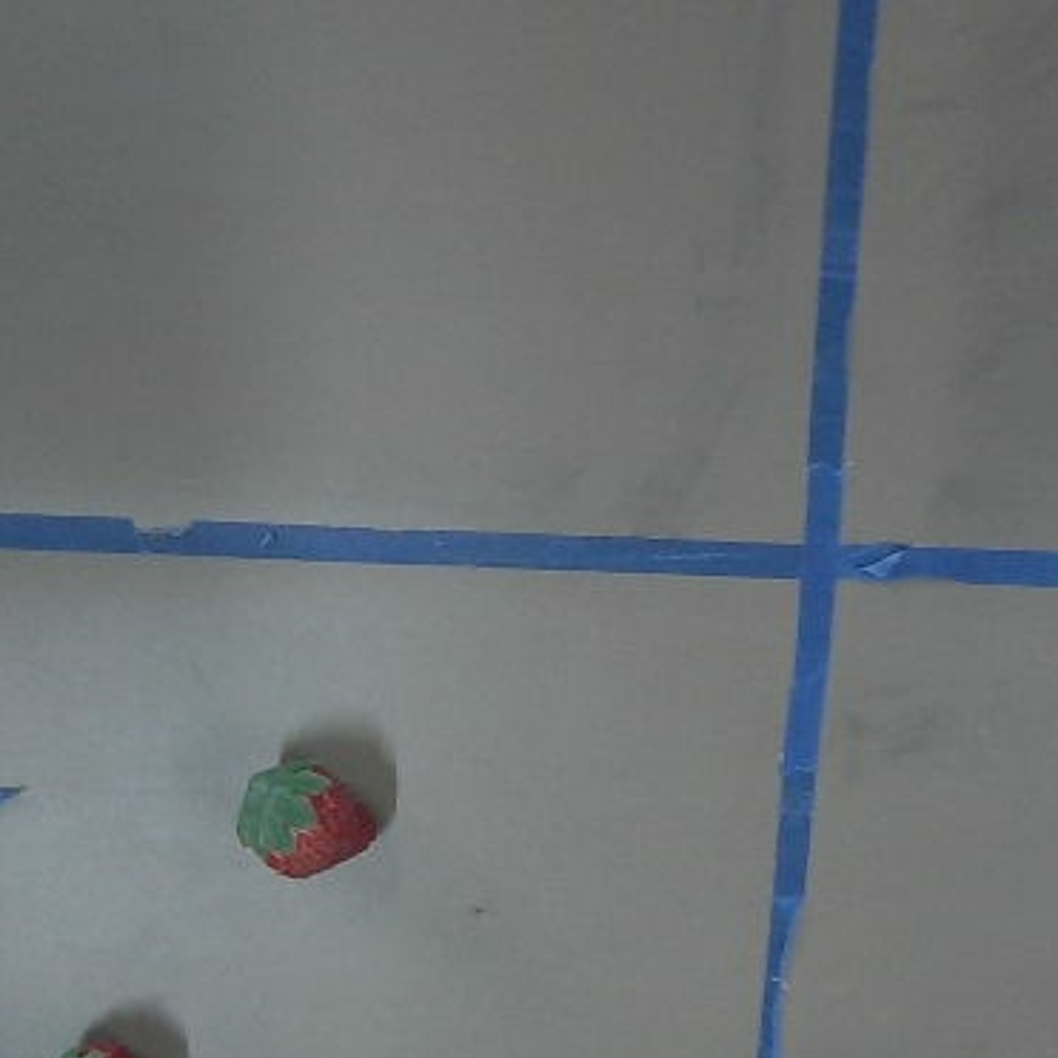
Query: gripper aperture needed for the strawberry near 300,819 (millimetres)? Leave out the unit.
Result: 33
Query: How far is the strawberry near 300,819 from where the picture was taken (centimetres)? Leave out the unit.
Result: 35.6
